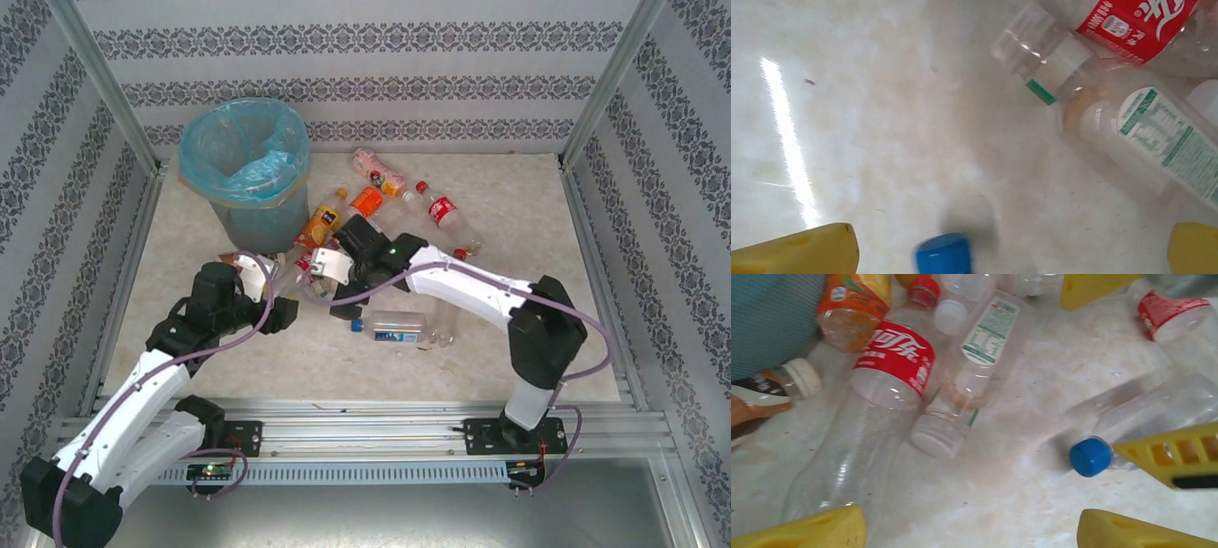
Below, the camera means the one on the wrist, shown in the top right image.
left or right from the gripper to the blue cap at pixel <943, 265>: left
the blue cap at pixel <943, 265> forward offset from the jaw tips along the approach axis (millimetres): 52
the blue cap at pixel <943, 265> vertical misalignment, end effector frame (millimetres): down 71
